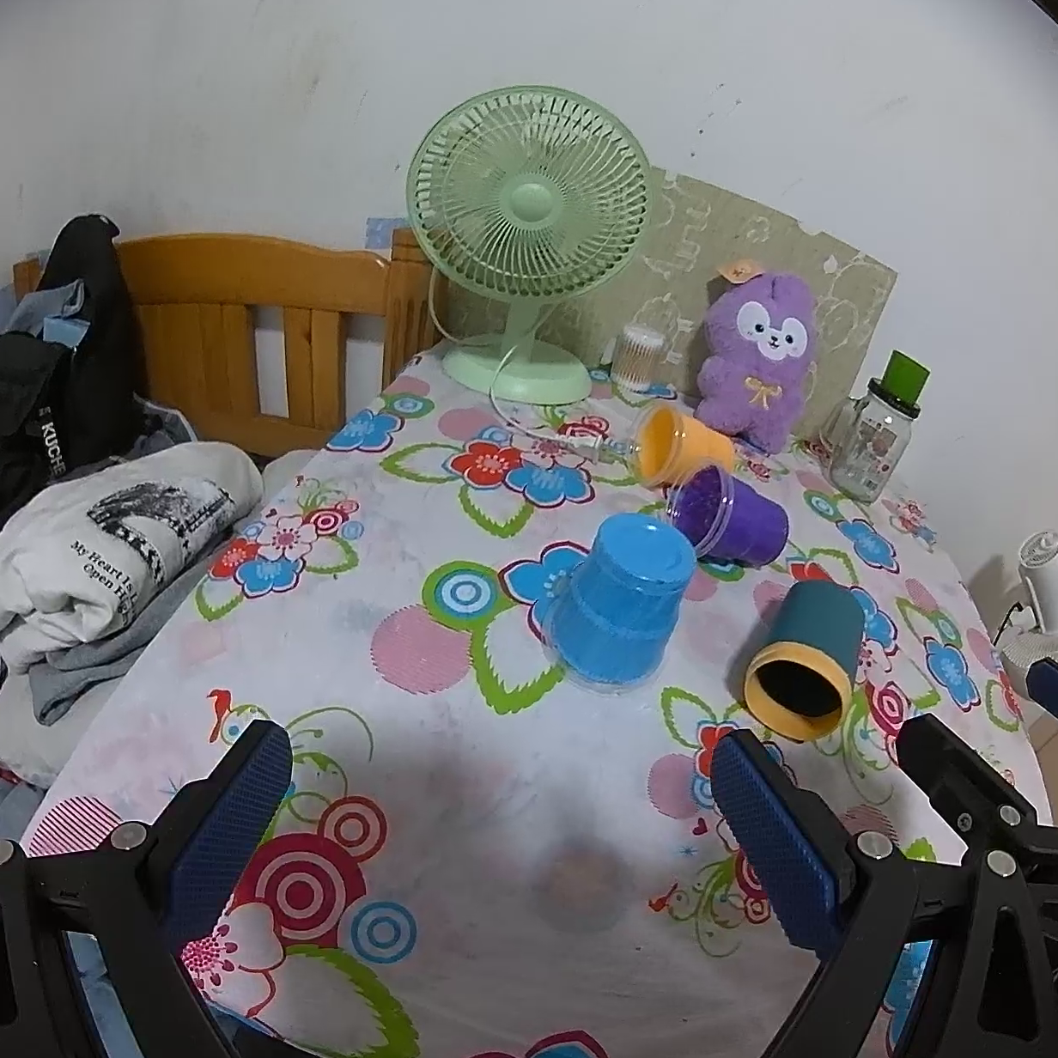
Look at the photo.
> Suppose a leash fixed at the camera lets a toy go as far as the orange cup near (682, 446) at most. Could the toy get to the blue cup near (619, 599)?
yes
> If one sentence says the purple cup near (731, 518) is not left of centre and another says the purple cup near (731, 518) is not right of centre, which sentence is correct, the second or the first?
the first
